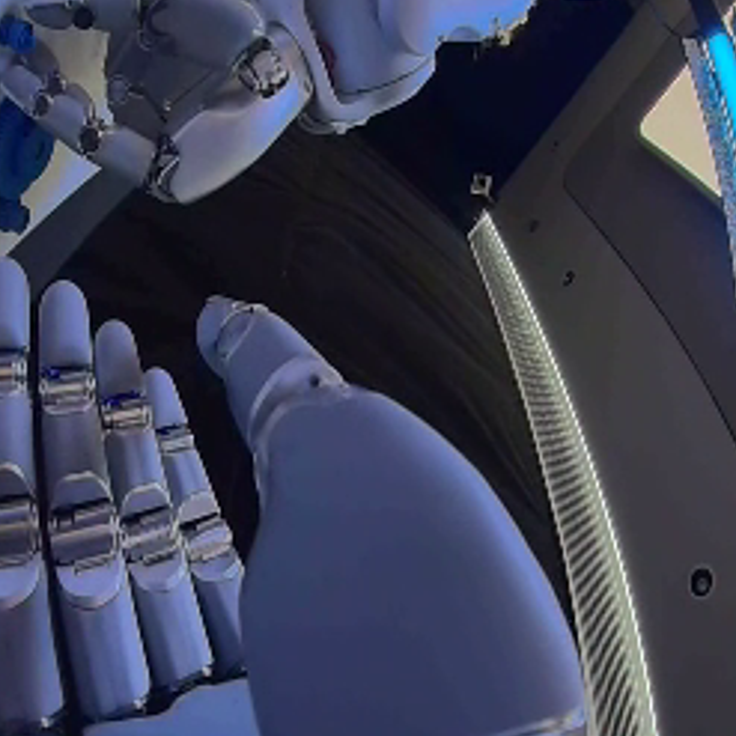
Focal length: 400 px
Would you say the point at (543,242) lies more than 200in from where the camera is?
No.
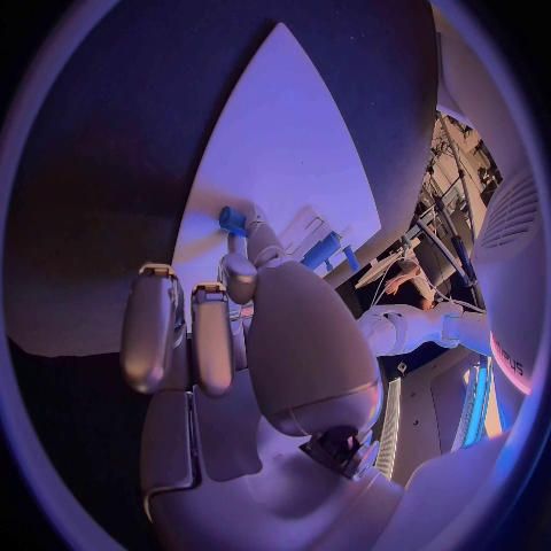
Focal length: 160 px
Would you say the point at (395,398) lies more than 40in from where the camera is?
Yes.
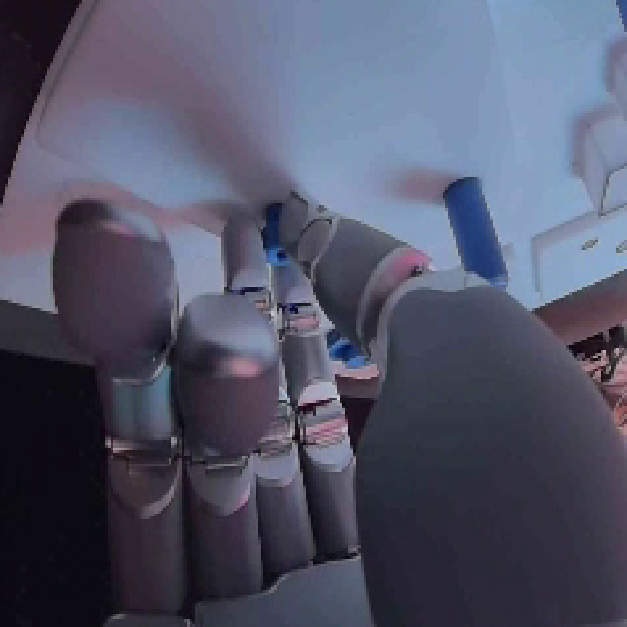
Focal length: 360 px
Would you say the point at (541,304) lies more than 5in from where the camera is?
Yes.
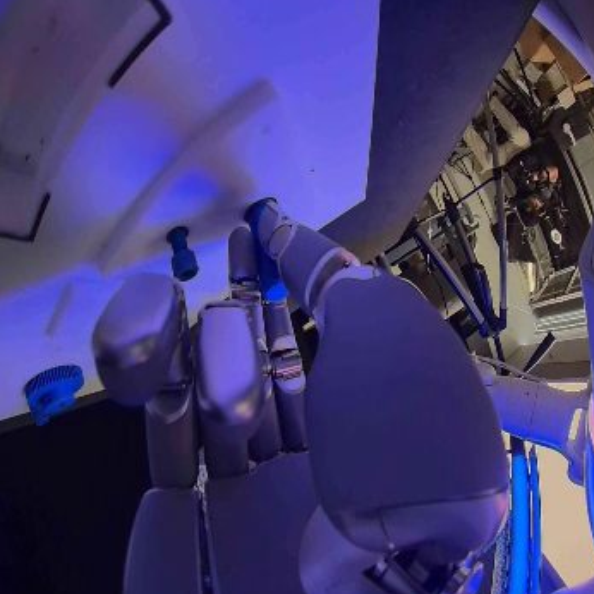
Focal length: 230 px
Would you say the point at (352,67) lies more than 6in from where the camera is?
No.
